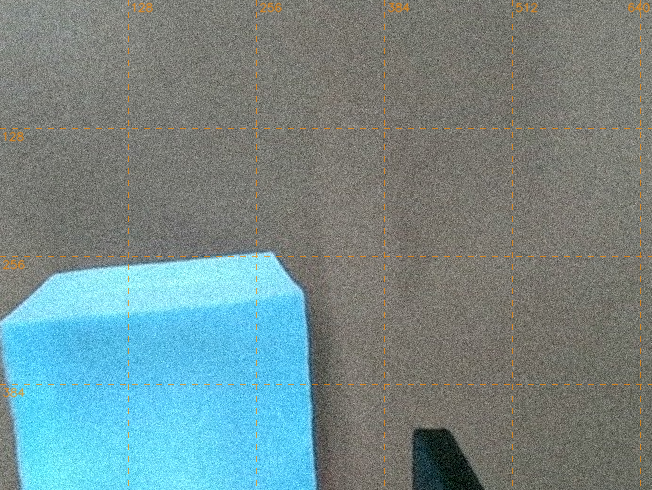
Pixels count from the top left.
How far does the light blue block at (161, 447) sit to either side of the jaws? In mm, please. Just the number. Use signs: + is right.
-6

